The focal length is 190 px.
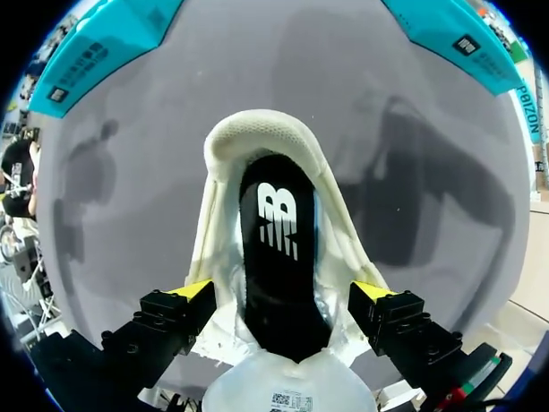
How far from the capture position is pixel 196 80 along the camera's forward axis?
174 mm

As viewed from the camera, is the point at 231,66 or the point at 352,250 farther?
the point at 231,66

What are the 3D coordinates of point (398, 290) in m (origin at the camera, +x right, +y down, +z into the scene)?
(0.152, 0.104, 0.179)

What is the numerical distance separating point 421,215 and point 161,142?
0.314m

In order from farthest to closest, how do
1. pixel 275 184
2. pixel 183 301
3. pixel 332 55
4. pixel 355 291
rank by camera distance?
pixel 332 55 → pixel 275 184 → pixel 355 291 → pixel 183 301

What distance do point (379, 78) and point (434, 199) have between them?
0.547 feet

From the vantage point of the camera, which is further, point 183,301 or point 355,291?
point 355,291

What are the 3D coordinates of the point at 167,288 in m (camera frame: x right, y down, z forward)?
(-0.131, 0.098, 0.187)

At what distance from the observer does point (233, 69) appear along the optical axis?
0.566 feet

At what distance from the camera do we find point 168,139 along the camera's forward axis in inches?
7.03

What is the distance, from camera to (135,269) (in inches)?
7.39

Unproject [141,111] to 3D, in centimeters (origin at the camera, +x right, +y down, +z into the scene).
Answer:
(-17.3, -12.5, 17.8)

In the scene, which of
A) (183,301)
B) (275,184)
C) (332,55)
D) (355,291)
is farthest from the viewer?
(332,55)

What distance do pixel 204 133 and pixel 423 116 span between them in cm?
26.7

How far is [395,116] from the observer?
0.557ft

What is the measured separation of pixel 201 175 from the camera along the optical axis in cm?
18.0

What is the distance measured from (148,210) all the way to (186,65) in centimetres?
18.7

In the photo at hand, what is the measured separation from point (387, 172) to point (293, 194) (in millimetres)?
116

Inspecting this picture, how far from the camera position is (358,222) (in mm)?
178

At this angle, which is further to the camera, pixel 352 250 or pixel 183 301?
pixel 352 250

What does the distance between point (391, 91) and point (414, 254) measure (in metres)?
0.203

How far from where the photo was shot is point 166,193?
182mm

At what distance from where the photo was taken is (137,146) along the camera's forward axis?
0.591ft
